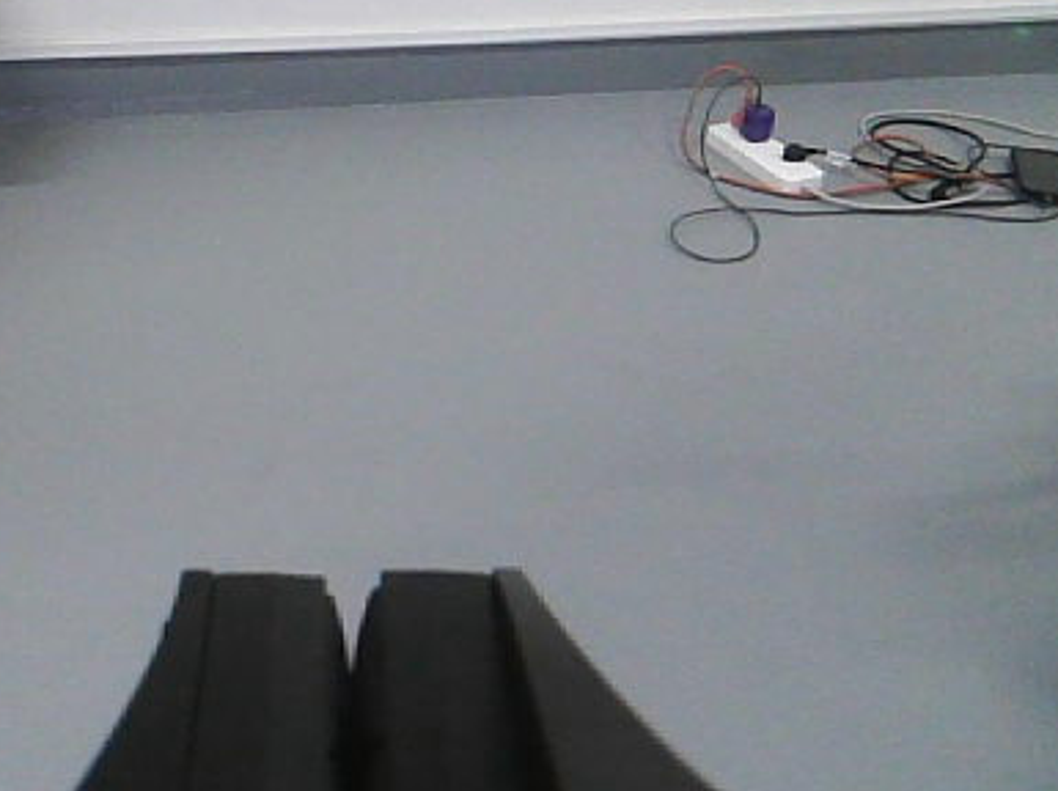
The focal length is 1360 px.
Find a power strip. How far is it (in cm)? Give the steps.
Location: (765, 163)
Edges: (707, 140), (824, 179)
Size in pixels = sqrt((824 - 707)**2 + (179 - 140)**2) = 123 px
True size ~ 19.9 cm
Depth = focal length * true size / size in pixels = 1360 * 19.9 / 123 = 220.0 cm
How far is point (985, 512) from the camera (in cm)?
153.0
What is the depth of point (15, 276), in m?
1.91
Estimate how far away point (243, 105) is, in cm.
237.1
